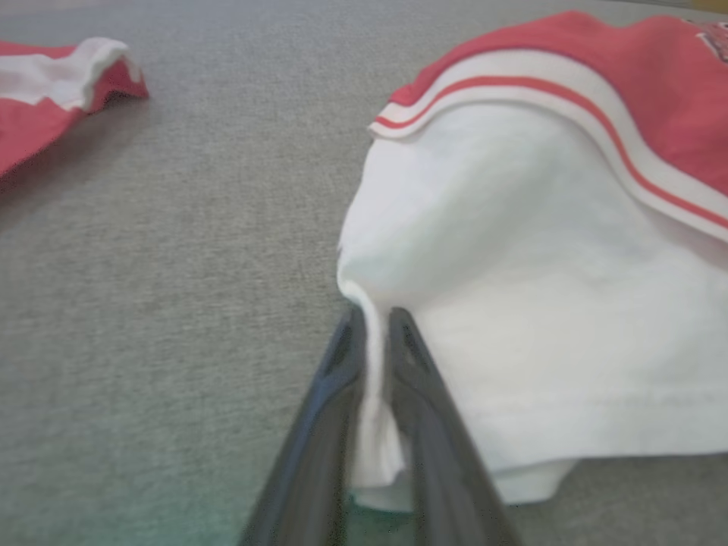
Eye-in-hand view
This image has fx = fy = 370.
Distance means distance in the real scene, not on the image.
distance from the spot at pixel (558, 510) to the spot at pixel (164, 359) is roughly 9.8 cm
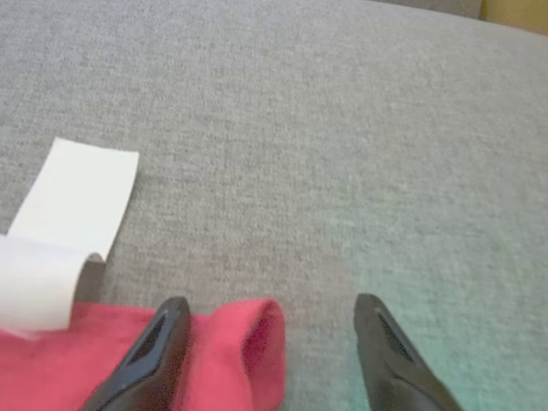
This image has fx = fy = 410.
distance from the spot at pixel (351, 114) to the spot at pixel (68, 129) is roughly 9.4 cm
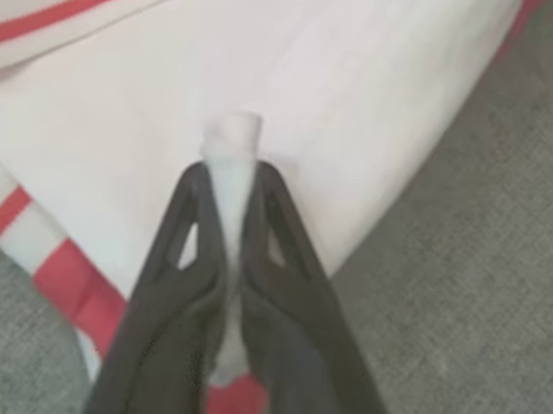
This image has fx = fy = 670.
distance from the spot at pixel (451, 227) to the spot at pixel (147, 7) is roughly 8.5 cm
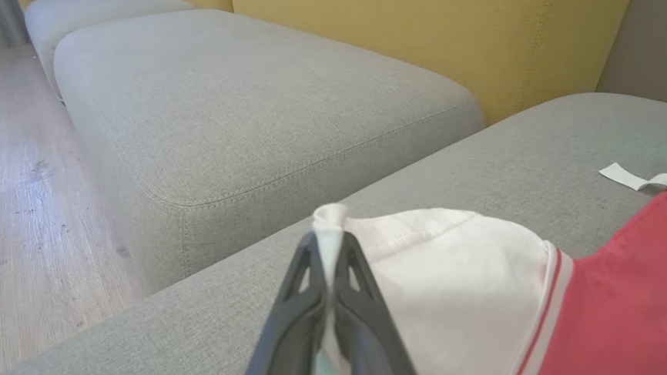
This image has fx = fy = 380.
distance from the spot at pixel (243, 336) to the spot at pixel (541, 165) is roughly 30.1 cm
